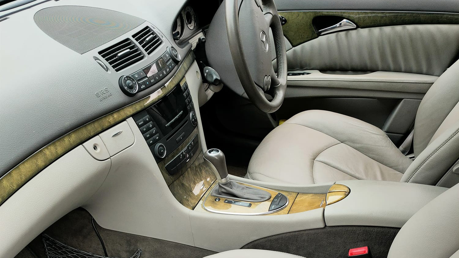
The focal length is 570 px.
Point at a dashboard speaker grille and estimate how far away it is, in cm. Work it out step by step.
Position in the image: (84, 25)
Edge pixels: (35, 23), (143, 22)
Size in the image = sqrt((143 - 35)**2 + (23 - 22)**2) = 108 px
True size ~ 27.7 cm
Depth = focal length * true size / size in the image = 570 * 27.7 / 108 = 146.2 cm
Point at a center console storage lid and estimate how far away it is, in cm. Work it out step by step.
Position in the image: (380, 203)
Edge pixels: (325, 212), (447, 188)
Size in the image = sqrt((447 - 325)**2 + (212 - 188)**2) = 124 px
True size ~ 29.3 cm
Depth = focal length * true size / size in the image = 570 * 29.3 / 124 = 134.7 cm
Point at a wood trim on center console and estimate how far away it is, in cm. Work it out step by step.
Position in the image: (292, 204)
Edge pixels: (194, 209), (348, 192)
Size in the image = sqrt((348 - 194)**2 + (209 - 192)**2) = 155 px
True size ~ 40.7 cm
Depth = focal length * true size / size in the image = 570 * 40.7 / 155 = 149.7 cm
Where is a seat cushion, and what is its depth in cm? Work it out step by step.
Position in the image: (326, 151)
Edge pixels: (254, 153), (408, 158)
Size in the image = sqrt((408 - 254)**2 + (158 - 153)**2) = 154 px
True size ~ 48.7 cm
Depth = focal length * true size / size in the image = 570 * 48.7 / 154 = 180.3 cm
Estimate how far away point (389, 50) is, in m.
2.20
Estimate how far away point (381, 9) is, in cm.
216.6
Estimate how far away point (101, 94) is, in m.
1.37
